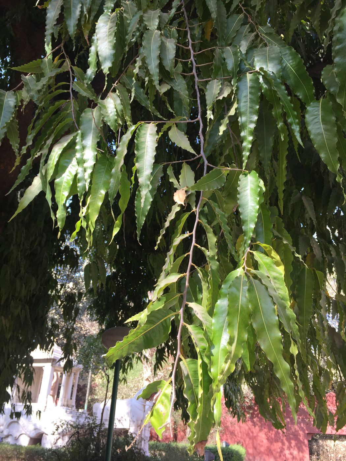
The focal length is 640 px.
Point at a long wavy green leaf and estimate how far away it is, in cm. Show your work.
Position in the image: (271, 336)
Edges: (251, 277), (296, 419)
Apparent span = √((296 - 251)² + (419 - 277)²) = 149 px
Physical span ≈ 19.8 cm
Depth = focal length · physical span / apparent span = 640 · 19.8 / 149 = 85.0 cm
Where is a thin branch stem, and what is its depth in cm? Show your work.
Position in the image: (70, 85)
Edges: (62, 44), (77, 128)
Apparent span = √((77 - 62)² + (128 - 44)²) = 85 px
Physical span ≈ 12.0 cm
Depth = focal length · physical span / apparent span = 640 · 12.0 / 85 = 90.4 cm
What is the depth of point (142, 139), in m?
0.88
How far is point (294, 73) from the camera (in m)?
0.88
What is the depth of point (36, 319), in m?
1.23
